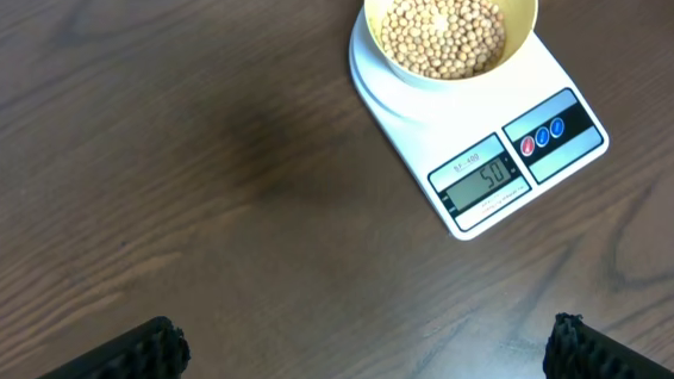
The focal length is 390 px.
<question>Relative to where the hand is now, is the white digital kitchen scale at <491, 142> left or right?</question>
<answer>right</answer>
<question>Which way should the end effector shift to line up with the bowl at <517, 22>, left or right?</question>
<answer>right</answer>
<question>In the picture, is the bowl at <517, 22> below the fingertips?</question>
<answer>no</answer>
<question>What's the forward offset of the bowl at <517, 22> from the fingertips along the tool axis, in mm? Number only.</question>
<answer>246</answer>
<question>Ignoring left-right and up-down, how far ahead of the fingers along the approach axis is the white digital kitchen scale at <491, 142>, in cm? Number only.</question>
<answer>23.3</answer>
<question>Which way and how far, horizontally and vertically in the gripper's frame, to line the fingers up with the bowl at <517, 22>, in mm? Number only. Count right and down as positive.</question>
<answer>[111, -70]</answer>
